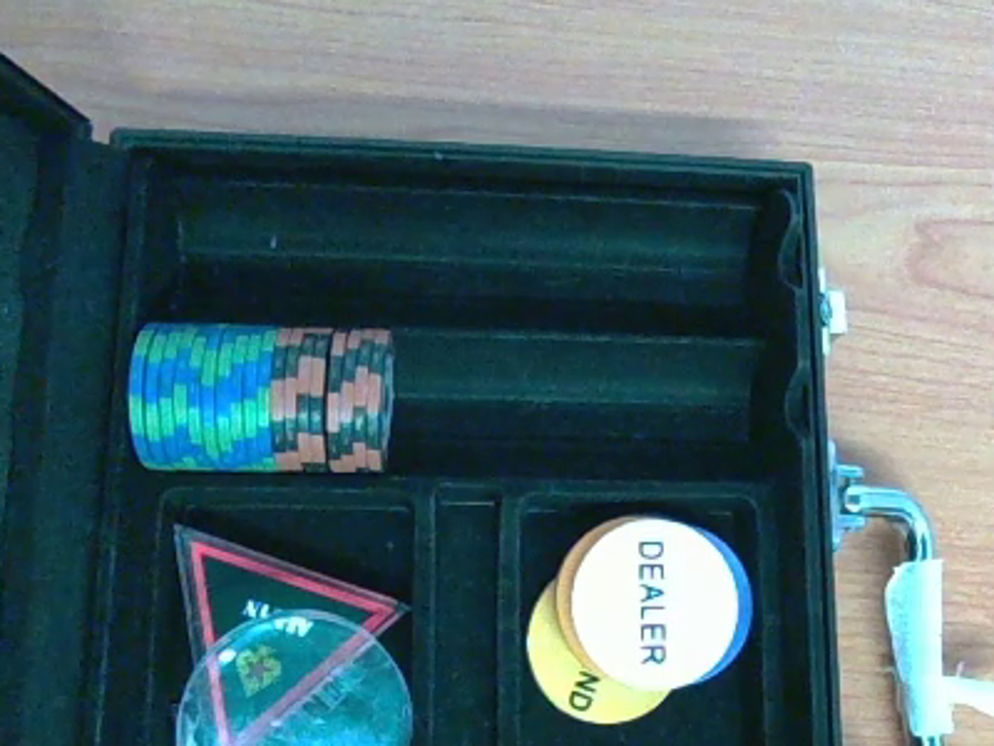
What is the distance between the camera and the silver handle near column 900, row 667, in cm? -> 30 cm
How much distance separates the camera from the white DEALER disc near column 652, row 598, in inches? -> 11 in
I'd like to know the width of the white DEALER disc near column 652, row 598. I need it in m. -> 0.05 m
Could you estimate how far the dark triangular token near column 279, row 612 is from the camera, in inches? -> 10 in
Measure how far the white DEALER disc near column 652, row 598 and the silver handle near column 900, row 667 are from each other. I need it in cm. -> 9 cm
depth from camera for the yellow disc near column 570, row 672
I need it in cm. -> 28 cm
